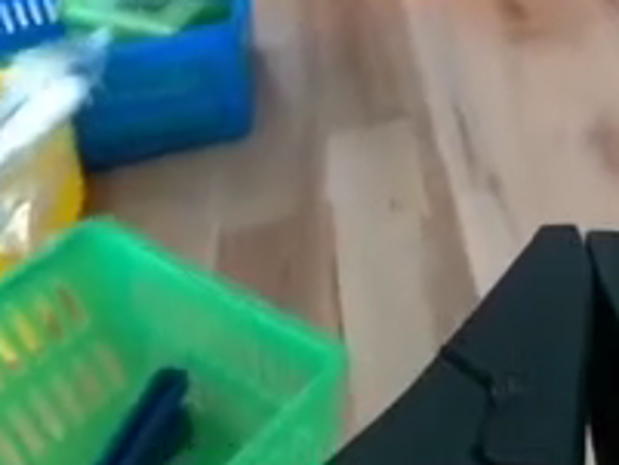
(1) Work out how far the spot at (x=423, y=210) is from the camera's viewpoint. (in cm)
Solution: Roughly 36.2 cm
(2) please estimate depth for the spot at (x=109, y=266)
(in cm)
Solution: Roughly 30.4 cm
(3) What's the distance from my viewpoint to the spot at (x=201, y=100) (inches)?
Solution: Roughly 16.4 in
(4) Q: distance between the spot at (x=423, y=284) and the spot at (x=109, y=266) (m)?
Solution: Roughly 0.099 m
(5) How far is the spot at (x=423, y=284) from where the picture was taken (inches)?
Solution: Roughly 13.1 in
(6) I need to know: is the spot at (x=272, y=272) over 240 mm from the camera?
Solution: Yes
